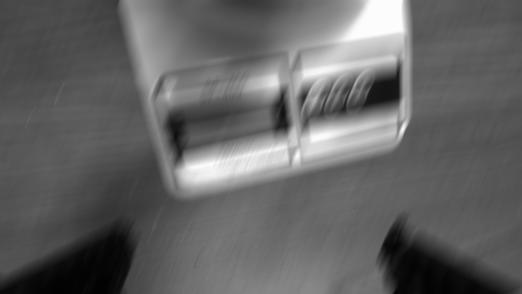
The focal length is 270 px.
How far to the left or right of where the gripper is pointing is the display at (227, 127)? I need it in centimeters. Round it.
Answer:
Left: 2 cm.
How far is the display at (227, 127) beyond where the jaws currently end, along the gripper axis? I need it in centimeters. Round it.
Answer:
Approximately 7 cm.
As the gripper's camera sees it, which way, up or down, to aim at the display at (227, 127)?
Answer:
Up.
